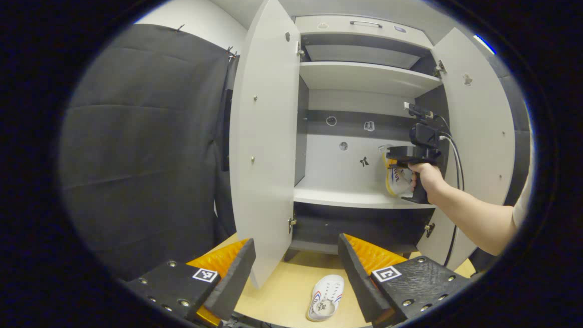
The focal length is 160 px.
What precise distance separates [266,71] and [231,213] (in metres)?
0.91

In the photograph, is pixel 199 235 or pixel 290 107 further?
pixel 199 235

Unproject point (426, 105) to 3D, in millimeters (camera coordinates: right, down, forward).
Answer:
(487, -235, 384)

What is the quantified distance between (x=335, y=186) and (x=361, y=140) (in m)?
0.23

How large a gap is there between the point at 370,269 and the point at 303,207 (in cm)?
60.7

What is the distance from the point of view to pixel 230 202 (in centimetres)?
87.9

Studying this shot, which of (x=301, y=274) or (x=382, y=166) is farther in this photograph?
(x=382, y=166)

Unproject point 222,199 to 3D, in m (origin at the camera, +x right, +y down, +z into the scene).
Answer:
(-0.419, 0.243, 0.888)

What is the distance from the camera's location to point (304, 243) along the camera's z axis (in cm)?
47.5

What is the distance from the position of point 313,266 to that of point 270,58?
678 millimetres

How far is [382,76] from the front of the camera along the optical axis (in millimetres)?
374

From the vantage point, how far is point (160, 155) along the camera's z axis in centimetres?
71.7

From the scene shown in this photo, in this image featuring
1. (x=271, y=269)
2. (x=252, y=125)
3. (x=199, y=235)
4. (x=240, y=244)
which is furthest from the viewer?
(x=199, y=235)

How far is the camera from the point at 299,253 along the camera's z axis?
53.3 centimetres

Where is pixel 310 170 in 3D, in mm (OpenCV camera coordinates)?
(77, 28, 636)

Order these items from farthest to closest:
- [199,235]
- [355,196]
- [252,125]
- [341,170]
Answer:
[199,235] > [341,170] > [355,196] > [252,125]

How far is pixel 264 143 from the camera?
0.26 meters

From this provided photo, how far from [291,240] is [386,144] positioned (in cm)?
54.2

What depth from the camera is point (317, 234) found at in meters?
0.53

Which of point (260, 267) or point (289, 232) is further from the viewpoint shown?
point (289, 232)

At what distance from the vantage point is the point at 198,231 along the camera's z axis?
0.88m

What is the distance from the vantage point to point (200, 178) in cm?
82.7

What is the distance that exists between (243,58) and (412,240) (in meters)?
0.73
